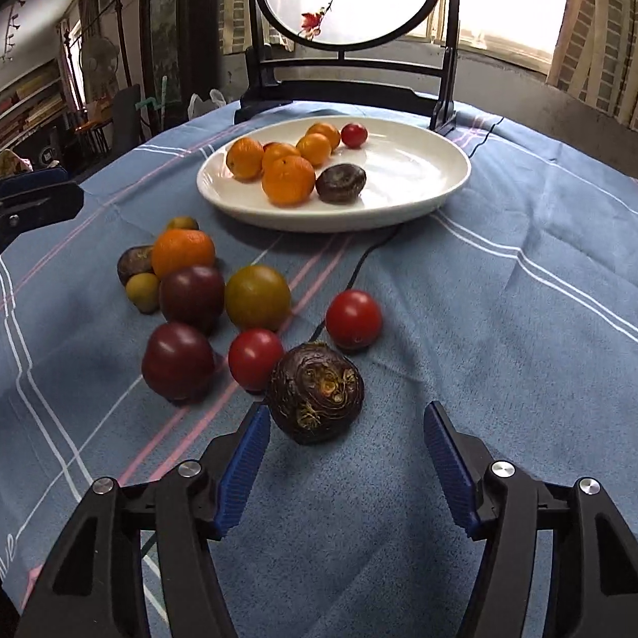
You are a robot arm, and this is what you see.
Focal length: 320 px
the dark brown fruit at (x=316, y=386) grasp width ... 41 millimetres
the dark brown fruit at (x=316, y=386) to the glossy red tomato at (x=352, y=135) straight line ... 305 millimetres
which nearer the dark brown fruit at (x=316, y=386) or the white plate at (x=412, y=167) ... the dark brown fruit
